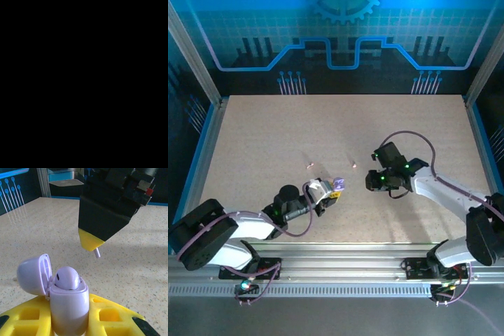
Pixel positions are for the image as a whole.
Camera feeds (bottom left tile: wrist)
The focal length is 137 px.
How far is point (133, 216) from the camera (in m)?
0.463
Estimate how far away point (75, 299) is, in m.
0.061
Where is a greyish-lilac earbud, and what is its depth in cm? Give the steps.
Pixel: (67, 278)
Endpoints: (56, 275), (80, 281)
Apparent size = √((80 - 56)² + (281 - 275)²) = 25 px
Real size ≈ 1.3 cm
Distance = focal length × real size / apparent size = 137 × 1.3 / 25 = 7.1 cm
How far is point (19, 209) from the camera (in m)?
0.653
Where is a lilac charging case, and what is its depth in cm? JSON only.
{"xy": [70, 308], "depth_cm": 6.1}
